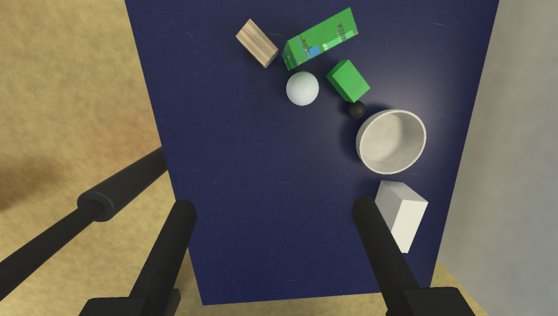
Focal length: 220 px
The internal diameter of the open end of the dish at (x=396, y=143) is 137 mm.
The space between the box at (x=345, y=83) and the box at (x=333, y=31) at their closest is 36 mm.
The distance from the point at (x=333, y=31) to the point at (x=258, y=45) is 139 mm.
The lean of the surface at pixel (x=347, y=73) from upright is 90 deg.
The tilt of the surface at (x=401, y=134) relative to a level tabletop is 0 deg.
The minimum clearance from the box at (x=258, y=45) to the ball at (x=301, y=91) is 49 mm.
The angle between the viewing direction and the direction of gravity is 20 deg.
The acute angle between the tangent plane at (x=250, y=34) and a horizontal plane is 0 deg.
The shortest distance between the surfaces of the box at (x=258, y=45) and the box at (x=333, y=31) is 9 mm.
